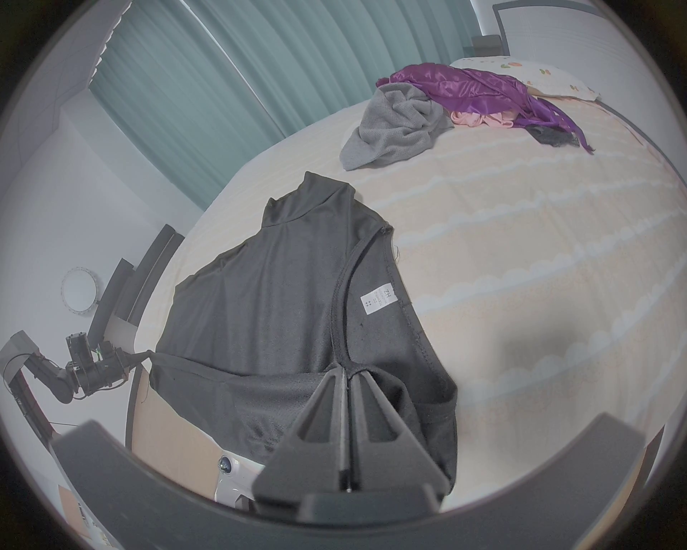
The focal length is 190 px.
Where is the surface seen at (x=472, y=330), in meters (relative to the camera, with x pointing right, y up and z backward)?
(0.099, -0.043, -0.121)

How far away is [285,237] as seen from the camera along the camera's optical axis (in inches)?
11.52

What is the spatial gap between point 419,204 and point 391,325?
15.4 centimetres

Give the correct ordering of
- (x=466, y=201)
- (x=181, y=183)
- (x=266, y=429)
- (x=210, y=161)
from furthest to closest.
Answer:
(x=181, y=183)
(x=210, y=161)
(x=466, y=201)
(x=266, y=429)

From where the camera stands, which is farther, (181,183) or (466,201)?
(181,183)

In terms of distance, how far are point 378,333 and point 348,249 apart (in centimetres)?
9.6

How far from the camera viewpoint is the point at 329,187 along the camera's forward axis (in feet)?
1.032

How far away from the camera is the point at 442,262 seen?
162 millimetres

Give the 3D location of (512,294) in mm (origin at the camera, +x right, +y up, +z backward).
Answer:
(138, -16, -117)

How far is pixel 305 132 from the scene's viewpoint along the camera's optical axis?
2.908 ft

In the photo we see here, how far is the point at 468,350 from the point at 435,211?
0.498ft

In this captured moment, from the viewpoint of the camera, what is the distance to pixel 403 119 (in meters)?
0.245

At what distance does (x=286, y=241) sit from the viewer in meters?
0.285

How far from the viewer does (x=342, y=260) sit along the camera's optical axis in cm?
20.2

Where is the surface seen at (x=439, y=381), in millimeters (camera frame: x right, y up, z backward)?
(67, -73, -109)

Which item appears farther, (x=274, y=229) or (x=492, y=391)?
(x=274, y=229)

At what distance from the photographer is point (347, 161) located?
1.096 ft

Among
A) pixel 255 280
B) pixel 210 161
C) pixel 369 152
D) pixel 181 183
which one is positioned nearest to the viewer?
pixel 255 280

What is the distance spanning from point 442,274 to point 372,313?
0.240 feet

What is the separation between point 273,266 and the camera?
252 millimetres

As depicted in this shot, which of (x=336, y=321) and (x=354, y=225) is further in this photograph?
(x=354, y=225)

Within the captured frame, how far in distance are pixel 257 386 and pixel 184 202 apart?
111.00 inches

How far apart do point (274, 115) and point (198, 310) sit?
161.3 cm
